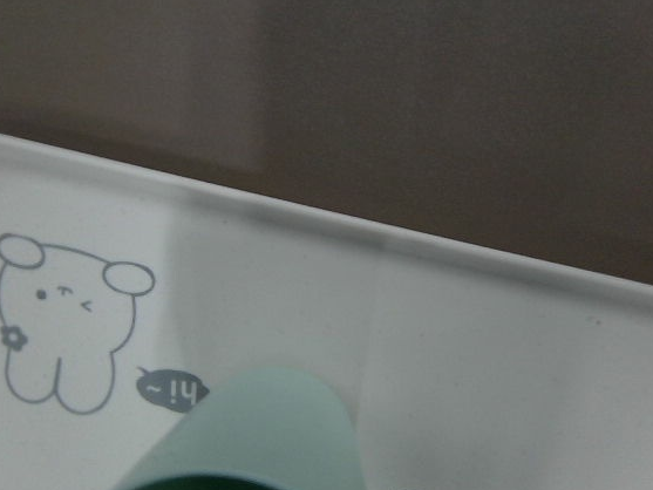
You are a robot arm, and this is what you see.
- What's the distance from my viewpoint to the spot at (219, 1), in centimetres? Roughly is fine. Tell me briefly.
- The spot at (219, 1) sits 18 centimetres from the camera.
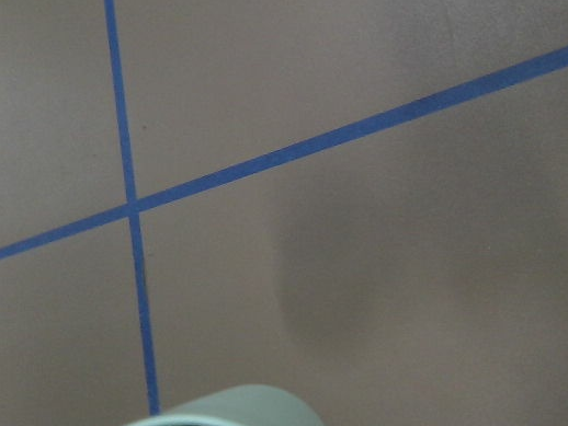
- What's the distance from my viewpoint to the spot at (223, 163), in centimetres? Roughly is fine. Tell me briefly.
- The spot at (223, 163) sits 34 centimetres from the camera.
